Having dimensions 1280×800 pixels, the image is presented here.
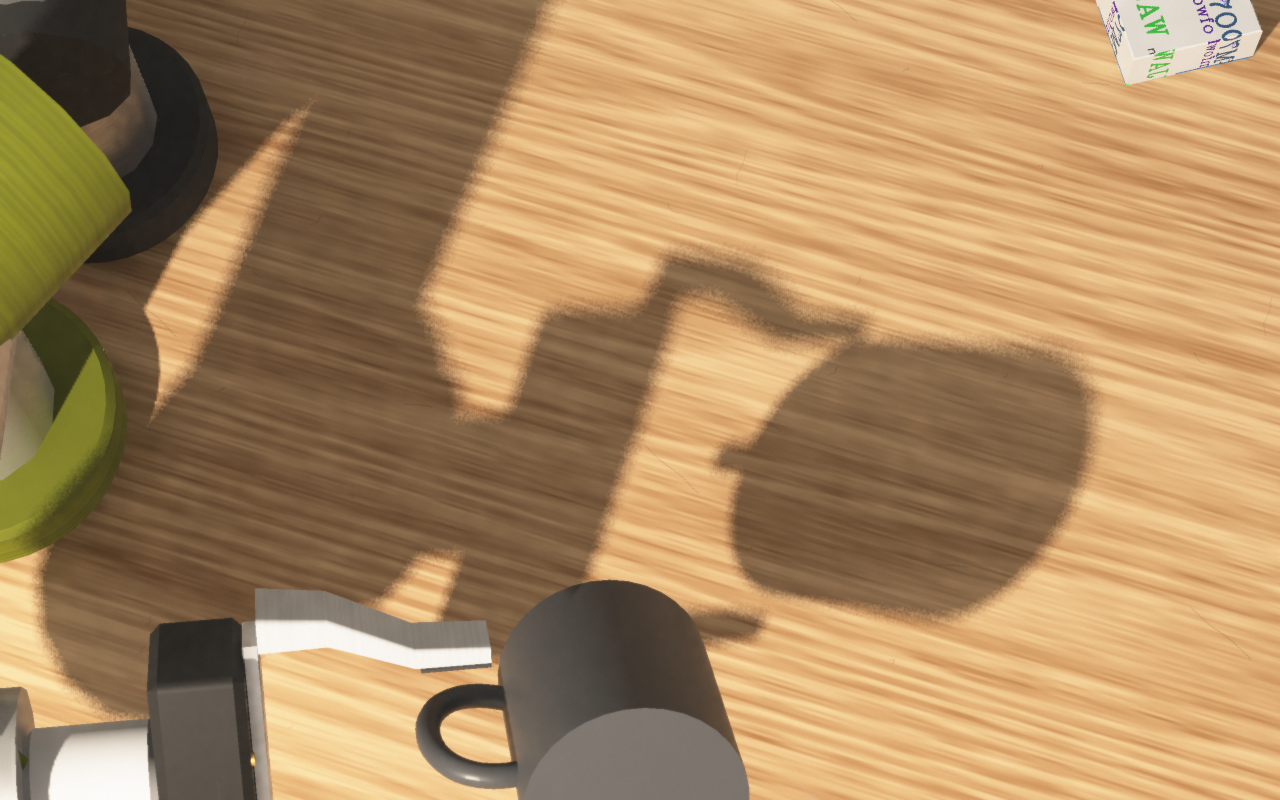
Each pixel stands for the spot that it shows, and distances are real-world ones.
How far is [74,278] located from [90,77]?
0.177 m

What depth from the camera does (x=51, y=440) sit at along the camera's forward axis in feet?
4.118

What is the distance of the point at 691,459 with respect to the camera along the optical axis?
1282 mm

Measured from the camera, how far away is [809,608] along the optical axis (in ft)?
4.111

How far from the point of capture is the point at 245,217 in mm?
1336

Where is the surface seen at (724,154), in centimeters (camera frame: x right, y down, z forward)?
(4.3, -12.6, 134.3)

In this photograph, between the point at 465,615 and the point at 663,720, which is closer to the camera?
the point at 663,720

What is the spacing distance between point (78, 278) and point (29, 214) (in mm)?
413

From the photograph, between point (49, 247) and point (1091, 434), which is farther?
point (1091, 434)

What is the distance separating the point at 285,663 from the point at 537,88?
0.329m

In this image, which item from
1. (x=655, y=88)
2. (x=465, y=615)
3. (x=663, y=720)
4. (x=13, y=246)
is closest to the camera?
(x=13, y=246)

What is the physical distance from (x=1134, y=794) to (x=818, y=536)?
0.192 m

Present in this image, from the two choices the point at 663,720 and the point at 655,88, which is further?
the point at 655,88

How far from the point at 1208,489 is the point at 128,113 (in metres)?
0.555

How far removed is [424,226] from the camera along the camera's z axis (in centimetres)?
133.2

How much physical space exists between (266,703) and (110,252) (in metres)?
0.246

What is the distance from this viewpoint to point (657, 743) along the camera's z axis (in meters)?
0.982

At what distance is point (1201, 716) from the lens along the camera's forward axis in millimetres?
1230

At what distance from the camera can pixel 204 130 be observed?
1317 mm

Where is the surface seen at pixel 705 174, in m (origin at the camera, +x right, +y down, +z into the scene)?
(0.033, -0.115, 1.339)

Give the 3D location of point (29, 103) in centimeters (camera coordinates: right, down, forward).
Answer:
(-21.3, -10.3, 91.4)

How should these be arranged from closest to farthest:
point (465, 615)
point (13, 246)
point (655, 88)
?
point (13, 246), point (465, 615), point (655, 88)

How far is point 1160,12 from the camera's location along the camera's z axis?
1.336 meters
